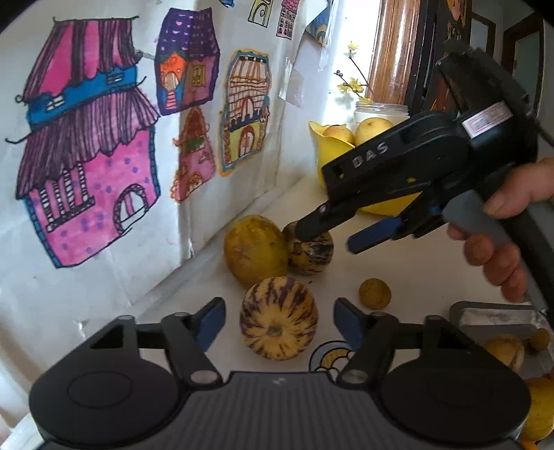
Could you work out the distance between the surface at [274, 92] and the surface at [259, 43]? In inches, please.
2.4 in
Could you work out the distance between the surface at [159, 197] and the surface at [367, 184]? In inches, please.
4.7 in
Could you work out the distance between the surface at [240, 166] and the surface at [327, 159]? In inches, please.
6.6 in
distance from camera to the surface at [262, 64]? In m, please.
0.184 m
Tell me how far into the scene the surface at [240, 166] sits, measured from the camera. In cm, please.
21.4 cm
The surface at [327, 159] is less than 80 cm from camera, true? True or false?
True
